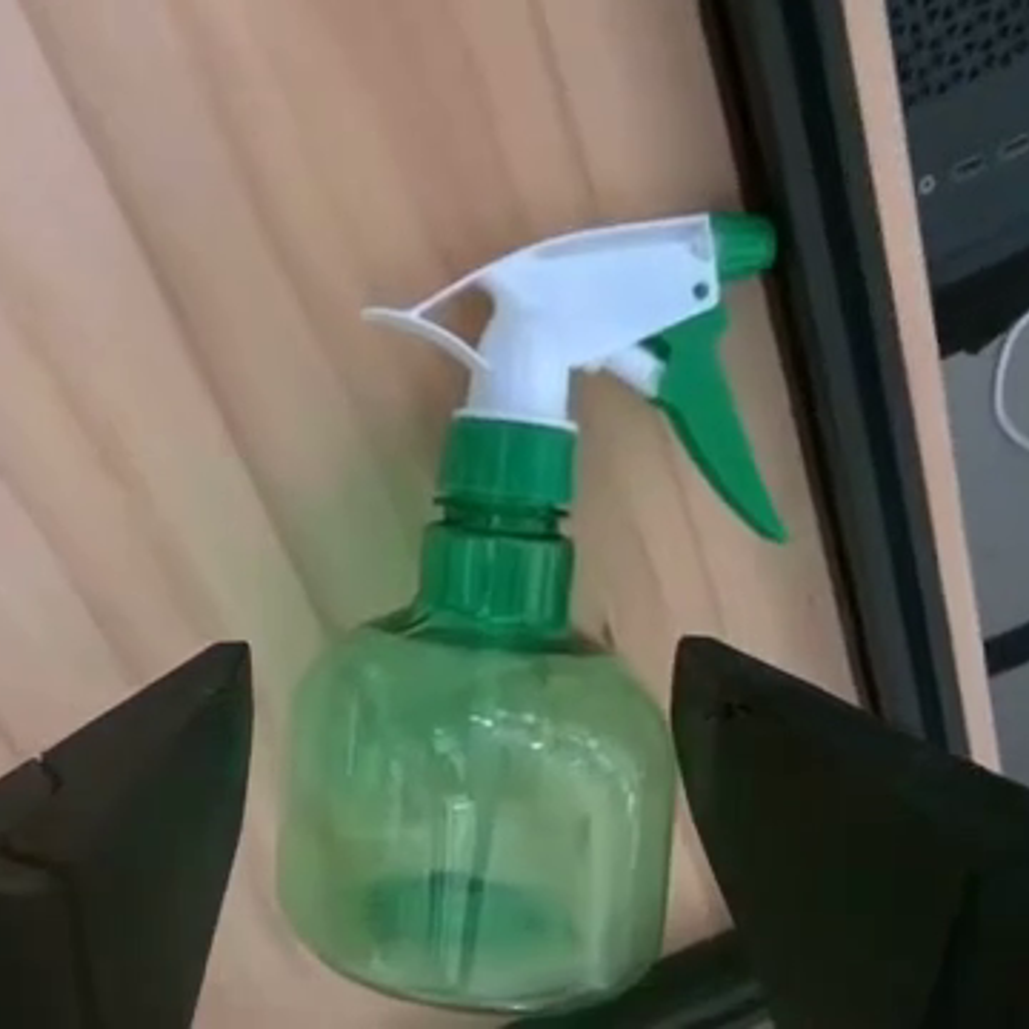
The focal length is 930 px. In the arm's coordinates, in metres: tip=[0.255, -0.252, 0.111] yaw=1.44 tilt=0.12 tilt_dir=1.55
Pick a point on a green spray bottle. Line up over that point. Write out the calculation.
Green spray bottle: pixel (481, 756)
Going straight down, the gripper lands at: (363, 427)
Error right in the image: about 0.016 m
Error up in the image: about -0.051 m
Image right, in the arm's axes = (cos(yaw), sin(yaw)) = (cos(1.44), sin(1.44)) = (0.130, 0.991)
Image up, in the arm's axes = (-sin(yaw), cos(yaw)) = (-0.991, 0.130)
Move = error right * image right + error up * image up = 0.016 * (0.130, 0.991) + (-0.051) * (-0.991, 0.130) = (0.053, 0.009) m
New position = tip + move = (0.255, -0.252) + (0.053, 0.009) = (0.308, -0.243) m
Distance to move = sqrt(0.053^2 + 0.009^2) = 0.054 m
Lined up before the move (within 0.02 m)? 0.054 >= 0.02, so no
